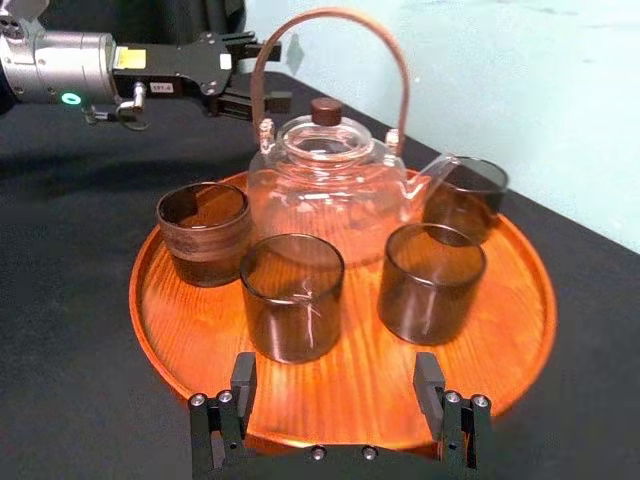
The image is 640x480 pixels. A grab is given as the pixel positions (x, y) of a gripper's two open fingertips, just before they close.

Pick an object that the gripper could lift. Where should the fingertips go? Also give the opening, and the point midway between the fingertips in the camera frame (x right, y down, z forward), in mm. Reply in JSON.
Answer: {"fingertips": [[366, 268], [492, 300]], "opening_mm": 88, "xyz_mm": [73, 27, 275]}

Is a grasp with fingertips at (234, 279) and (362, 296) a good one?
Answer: Yes

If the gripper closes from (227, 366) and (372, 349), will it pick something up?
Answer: No

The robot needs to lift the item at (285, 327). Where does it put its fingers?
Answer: [[228, 298], [358, 292]]

